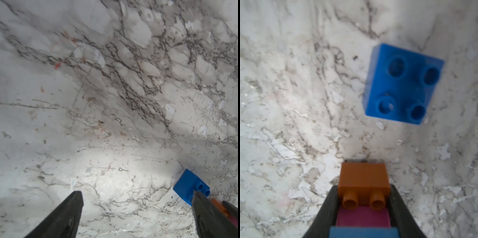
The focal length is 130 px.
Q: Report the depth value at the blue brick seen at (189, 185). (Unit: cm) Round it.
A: 16 cm
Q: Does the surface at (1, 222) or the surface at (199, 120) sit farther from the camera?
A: the surface at (199, 120)
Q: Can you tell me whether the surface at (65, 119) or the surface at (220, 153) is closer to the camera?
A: the surface at (65, 119)
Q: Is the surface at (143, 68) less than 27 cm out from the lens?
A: yes
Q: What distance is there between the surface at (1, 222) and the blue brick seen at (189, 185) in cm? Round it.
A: 19 cm
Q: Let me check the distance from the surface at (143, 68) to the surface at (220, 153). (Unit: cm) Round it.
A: 17 cm
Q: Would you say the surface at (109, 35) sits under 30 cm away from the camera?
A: yes
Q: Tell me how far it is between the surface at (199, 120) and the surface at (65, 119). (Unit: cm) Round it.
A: 16 cm
